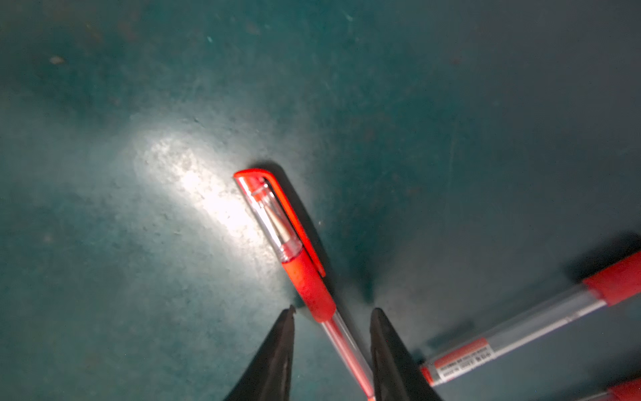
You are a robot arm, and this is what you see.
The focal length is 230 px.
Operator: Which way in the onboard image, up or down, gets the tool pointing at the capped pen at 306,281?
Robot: up
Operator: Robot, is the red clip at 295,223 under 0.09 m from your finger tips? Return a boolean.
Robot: true
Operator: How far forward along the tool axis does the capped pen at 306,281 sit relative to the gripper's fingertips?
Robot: ~0.005 m
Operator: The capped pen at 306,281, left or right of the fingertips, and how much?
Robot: left by 0.009 m
